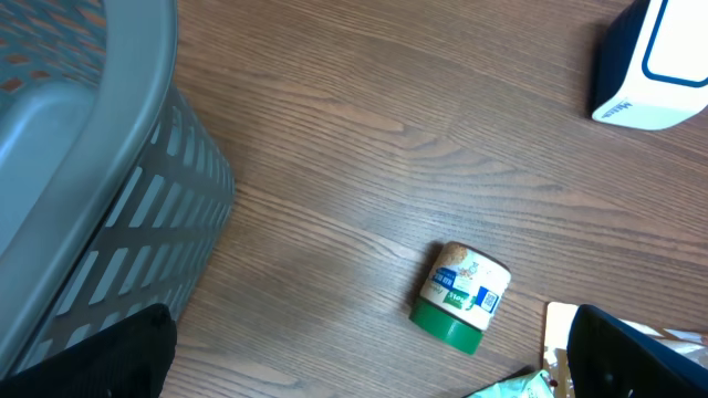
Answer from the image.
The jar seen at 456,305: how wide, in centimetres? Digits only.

6.2

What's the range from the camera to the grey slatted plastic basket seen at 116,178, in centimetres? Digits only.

9.9

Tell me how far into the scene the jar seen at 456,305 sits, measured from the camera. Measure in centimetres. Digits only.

30.6

